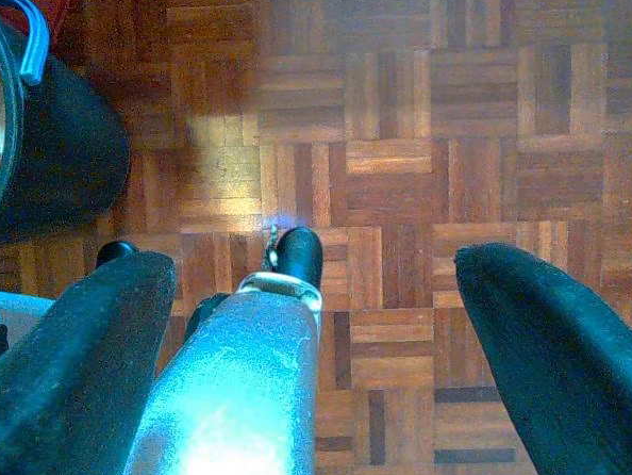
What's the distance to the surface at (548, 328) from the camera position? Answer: 6.9 centimetres
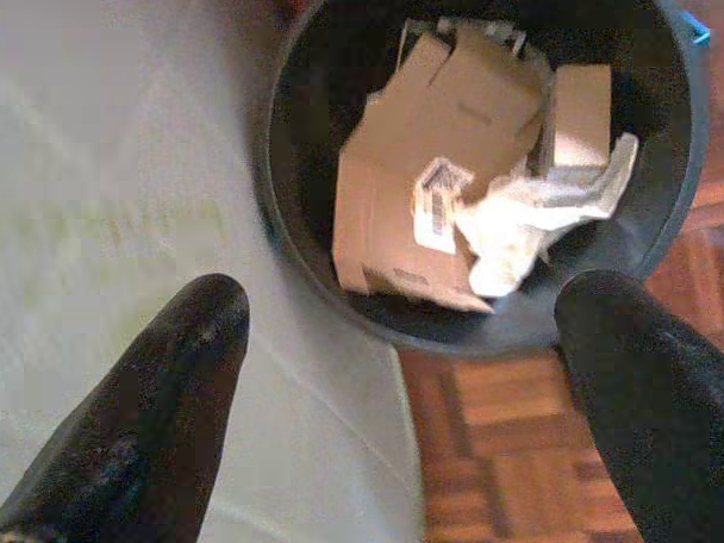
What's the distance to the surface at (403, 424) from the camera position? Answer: 64.1 centimetres
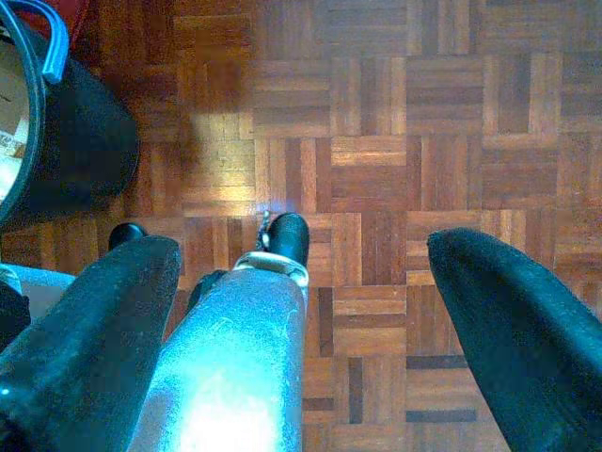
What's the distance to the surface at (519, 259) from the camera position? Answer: 7.4 centimetres
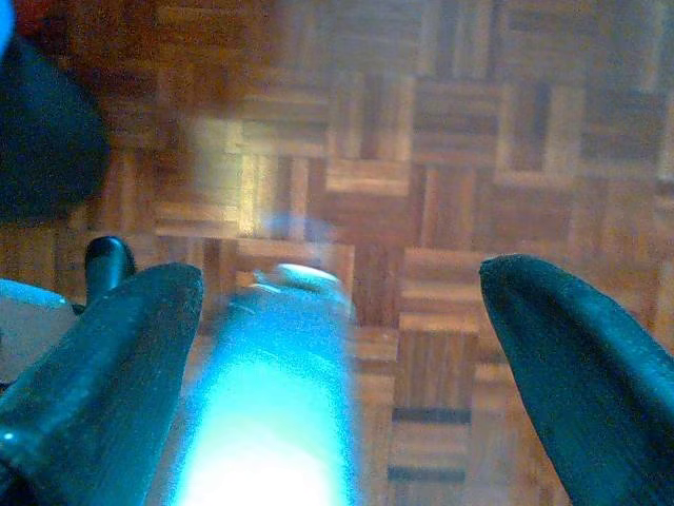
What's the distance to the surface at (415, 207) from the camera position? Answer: 65.0 centimetres
